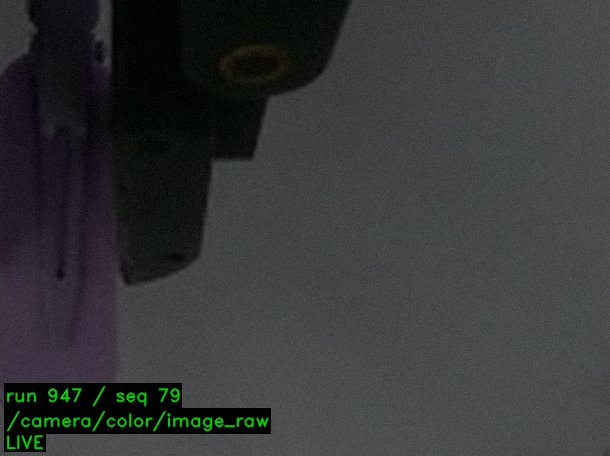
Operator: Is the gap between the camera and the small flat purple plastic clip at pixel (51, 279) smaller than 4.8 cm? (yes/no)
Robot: No
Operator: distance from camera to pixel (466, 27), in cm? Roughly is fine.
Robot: 17
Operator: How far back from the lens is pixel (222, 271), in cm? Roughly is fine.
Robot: 15
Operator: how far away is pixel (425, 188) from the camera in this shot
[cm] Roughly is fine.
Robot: 16
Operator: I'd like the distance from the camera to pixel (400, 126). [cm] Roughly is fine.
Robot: 16
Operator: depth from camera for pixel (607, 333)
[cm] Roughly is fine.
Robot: 17
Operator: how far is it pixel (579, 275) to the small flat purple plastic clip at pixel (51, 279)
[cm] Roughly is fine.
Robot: 11
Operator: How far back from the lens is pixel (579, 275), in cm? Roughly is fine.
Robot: 17
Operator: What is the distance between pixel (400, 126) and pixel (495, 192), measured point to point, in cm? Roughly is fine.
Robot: 2
